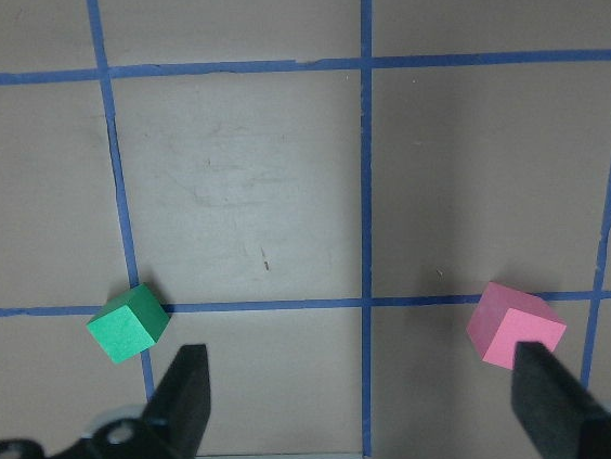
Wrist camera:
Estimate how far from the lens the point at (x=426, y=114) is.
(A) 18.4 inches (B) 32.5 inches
A
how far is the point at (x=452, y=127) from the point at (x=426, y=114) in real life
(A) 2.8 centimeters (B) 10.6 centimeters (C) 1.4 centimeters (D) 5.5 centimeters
A
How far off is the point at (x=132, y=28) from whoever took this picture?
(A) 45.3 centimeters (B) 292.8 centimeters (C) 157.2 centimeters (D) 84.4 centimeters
A
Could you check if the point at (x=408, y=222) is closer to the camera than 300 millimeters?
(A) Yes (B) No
B
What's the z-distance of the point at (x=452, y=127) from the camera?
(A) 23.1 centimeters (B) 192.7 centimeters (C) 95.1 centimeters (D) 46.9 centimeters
D
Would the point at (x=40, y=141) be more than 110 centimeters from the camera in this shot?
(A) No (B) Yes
A
